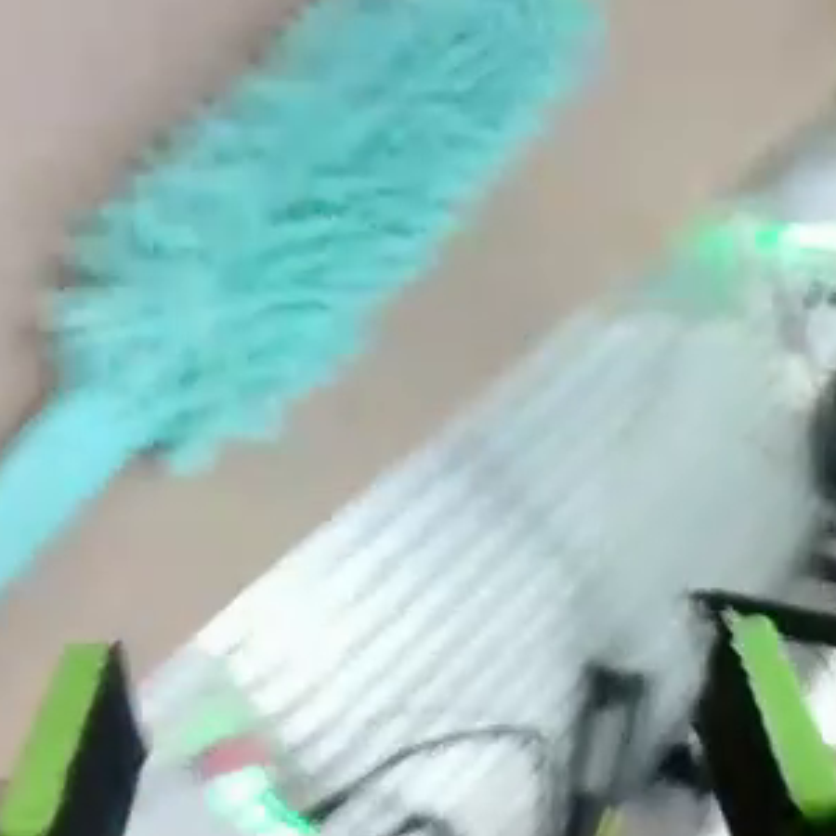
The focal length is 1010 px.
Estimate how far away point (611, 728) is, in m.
0.826
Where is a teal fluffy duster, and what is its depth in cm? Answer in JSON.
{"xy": [238, 274], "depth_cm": 36.5}
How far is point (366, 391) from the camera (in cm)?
44.6
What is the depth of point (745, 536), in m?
0.943
